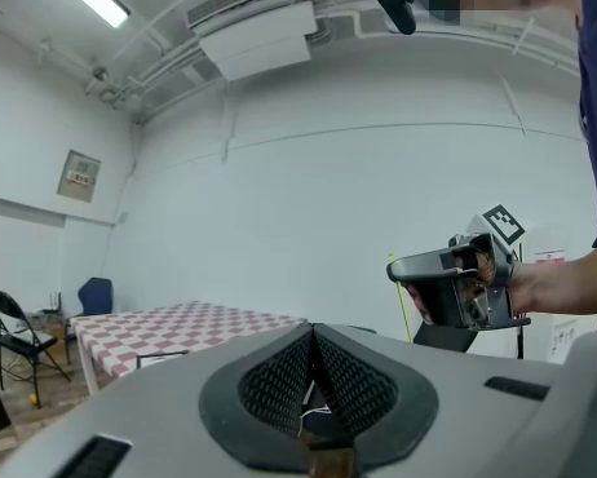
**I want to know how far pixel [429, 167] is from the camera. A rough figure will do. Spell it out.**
One hundred eleven centimetres.

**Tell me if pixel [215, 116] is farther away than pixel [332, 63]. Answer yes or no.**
Yes.

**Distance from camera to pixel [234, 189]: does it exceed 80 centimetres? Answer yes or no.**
Yes.

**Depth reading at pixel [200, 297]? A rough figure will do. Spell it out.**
One hundred sixty-three centimetres.

